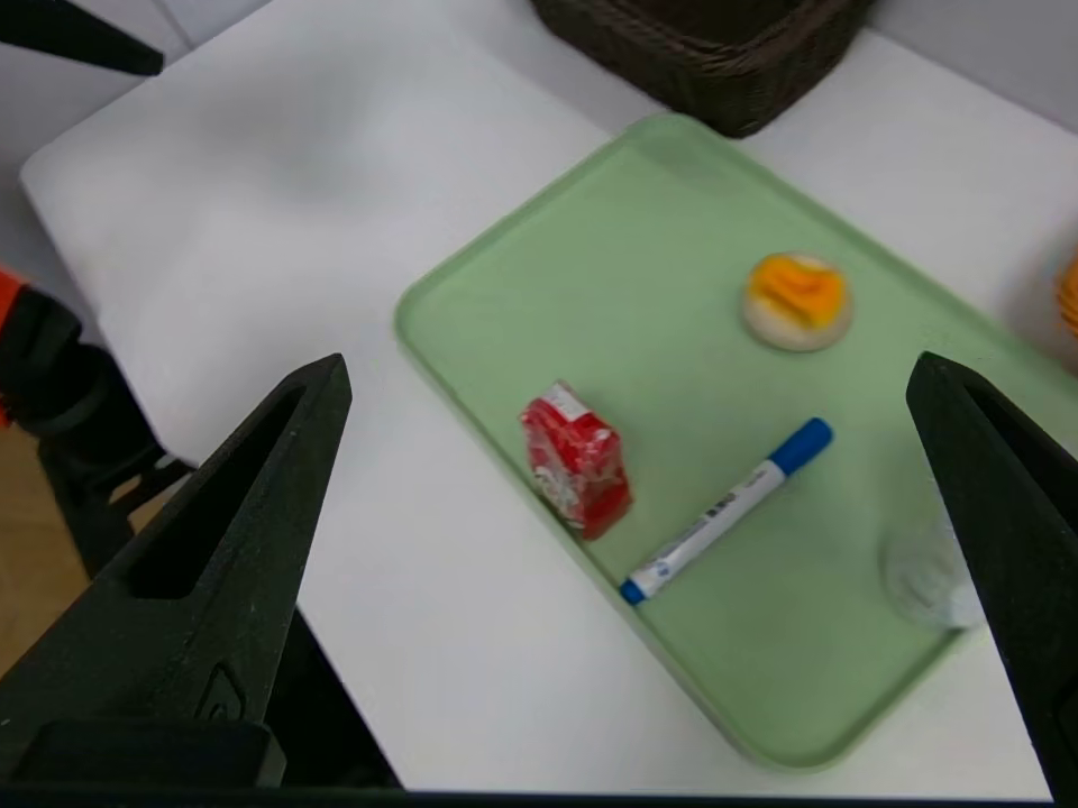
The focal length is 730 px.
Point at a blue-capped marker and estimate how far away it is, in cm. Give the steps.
Pixel: (810, 439)
Edge pixels: (625, 599), (826, 425)
Size in pixels = √((826 - 625)² + (599 - 425)²) = 266 px
Real size ≈ 14.6 cm
Distance from the camera = focal length × real size / size in pixels = 730 × 14.6 / 266 = 40.1 cm
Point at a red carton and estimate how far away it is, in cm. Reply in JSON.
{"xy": [575, 447], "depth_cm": 33.5}
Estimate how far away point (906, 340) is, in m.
0.433
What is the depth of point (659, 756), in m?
0.355
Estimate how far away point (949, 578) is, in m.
0.315
